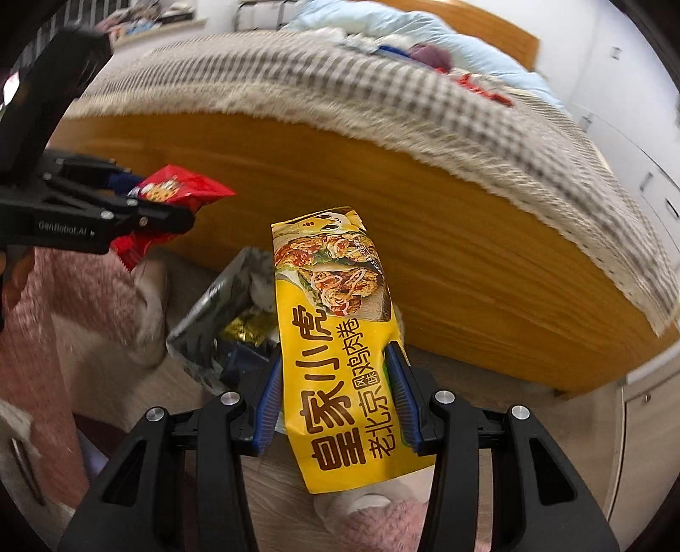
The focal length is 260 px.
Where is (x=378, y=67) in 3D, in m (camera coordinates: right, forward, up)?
(0.035, 0.168, 0.184)

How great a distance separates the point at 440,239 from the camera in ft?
0.821

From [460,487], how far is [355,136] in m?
0.224

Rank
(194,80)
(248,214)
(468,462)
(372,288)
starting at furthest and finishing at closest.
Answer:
(248,214)
(194,80)
(372,288)
(468,462)

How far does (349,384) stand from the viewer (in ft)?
0.345

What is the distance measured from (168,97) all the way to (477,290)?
437 millimetres

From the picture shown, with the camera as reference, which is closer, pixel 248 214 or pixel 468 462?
pixel 468 462

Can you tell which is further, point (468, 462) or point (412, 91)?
point (412, 91)

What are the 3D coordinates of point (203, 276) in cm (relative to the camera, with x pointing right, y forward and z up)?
(-31.3, 55.2, 1.2)

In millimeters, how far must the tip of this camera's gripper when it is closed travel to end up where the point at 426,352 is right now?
447

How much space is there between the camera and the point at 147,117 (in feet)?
0.728

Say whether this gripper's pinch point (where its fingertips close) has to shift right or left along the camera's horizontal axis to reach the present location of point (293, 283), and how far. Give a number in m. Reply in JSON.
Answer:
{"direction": "left", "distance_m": 0.024}

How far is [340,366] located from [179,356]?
29.3 cm

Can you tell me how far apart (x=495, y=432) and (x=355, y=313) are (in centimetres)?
8.1

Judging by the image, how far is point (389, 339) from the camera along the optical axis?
0.383 ft

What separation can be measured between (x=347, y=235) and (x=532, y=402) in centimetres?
68.5

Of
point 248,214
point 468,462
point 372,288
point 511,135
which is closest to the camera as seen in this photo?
point 468,462

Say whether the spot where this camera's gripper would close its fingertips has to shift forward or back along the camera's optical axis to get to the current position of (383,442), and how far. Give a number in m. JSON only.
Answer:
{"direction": "back", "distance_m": 0.034}

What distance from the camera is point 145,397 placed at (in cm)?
37.6

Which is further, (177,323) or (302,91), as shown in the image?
(177,323)

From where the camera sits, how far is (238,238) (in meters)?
0.367

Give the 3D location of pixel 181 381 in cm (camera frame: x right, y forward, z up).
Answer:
(-30.3, 41.5, -19.3)

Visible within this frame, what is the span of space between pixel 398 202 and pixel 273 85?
162 millimetres

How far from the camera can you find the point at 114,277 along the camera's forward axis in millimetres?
297

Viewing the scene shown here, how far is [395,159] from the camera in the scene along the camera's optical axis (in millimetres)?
200

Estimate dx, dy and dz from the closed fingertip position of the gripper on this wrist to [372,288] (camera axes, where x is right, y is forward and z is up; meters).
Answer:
(0.016, 0.001, 0.033)

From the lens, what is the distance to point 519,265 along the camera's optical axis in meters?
0.231
